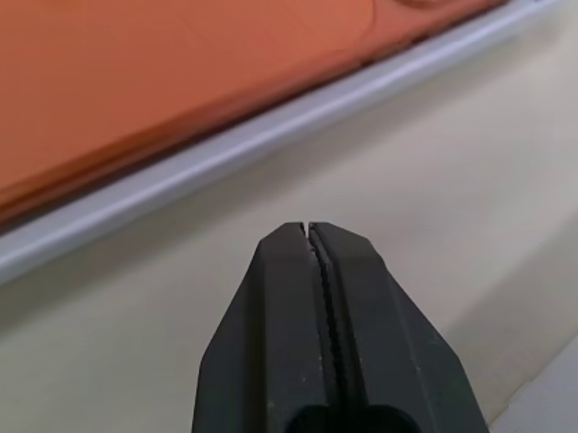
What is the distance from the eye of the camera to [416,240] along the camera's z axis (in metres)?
0.127

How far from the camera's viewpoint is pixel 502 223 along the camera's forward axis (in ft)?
0.446

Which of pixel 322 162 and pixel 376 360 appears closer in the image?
pixel 376 360

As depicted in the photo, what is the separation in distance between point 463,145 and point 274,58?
0.057m

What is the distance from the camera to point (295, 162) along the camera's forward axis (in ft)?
0.393

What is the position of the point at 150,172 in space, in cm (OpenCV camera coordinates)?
(-2.6, -0.8, 10.1)

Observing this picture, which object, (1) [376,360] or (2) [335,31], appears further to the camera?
(2) [335,31]

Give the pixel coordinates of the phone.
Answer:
(98, 40)

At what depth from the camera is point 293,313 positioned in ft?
0.225

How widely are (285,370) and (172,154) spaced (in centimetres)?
5.5

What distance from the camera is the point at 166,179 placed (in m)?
0.102

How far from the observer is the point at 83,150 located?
0.091m

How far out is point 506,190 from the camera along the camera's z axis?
13.9 cm

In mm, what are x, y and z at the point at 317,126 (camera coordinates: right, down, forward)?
(6, -20, 120)

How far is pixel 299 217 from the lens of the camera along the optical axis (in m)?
0.118

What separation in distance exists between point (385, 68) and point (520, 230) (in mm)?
53

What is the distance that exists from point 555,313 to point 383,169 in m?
0.055

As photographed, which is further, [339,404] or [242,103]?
[242,103]
